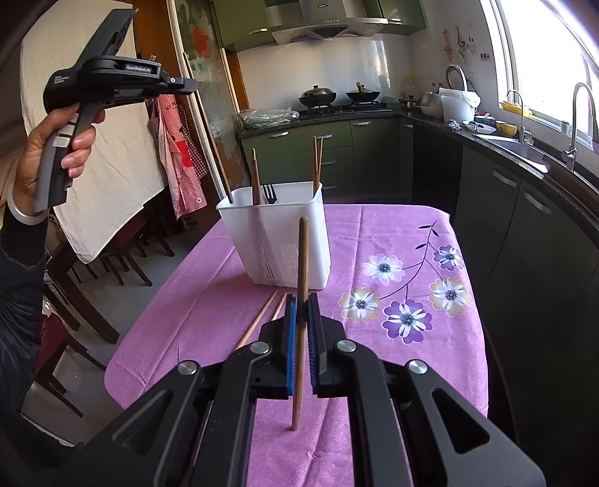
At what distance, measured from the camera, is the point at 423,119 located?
3.738 ft

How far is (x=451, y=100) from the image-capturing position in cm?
86.6

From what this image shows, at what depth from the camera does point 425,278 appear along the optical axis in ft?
1.08

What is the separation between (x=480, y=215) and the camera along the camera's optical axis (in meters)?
0.76

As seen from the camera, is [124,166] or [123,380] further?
[124,166]

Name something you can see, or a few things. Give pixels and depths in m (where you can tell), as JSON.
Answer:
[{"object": "wooden handle", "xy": [256, 176], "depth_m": 0.252}, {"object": "white holder", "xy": [277, 239], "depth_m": 0.311}, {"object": "pink tablecloth", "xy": [374, 232], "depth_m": 0.450}, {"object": "fork", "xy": [269, 192], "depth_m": 0.333}, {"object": "wooden chopstick", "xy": [302, 255]}, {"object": "hanging white cloth", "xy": [108, 179], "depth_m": 0.768}]

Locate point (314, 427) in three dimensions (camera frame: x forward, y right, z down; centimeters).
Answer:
(19.6, 1.8, 19.9)

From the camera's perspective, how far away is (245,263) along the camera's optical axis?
36.8cm

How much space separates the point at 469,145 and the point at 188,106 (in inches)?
56.07

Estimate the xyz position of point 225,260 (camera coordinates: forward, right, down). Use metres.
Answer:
(0.478, -0.153, 0.028)

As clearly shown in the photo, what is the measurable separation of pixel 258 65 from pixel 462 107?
1.81 meters

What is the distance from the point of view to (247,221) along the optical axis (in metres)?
0.30

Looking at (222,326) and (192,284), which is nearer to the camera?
(222,326)

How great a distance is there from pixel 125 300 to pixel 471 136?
8.496ft

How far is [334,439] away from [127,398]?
320mm

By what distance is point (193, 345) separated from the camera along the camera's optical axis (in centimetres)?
31.4

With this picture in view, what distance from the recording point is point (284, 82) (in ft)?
5.86

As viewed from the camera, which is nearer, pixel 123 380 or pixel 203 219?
pixel 123 380
